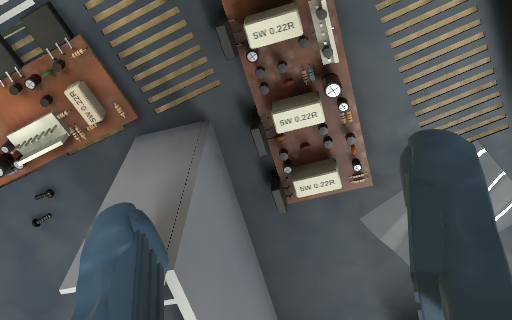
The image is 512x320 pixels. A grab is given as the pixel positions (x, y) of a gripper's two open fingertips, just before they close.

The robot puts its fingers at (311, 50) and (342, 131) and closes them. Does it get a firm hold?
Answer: Yes

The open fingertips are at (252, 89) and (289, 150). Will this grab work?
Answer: No

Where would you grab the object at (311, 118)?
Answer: [[289, 69], [325, 132]]

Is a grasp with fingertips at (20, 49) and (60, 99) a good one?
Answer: No

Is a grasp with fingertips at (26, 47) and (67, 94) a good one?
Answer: No

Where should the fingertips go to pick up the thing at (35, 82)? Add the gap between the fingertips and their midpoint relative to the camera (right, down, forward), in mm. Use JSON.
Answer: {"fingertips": [[1, 94], [82, 55]], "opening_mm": 47, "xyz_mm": [-100, -39, 226]}

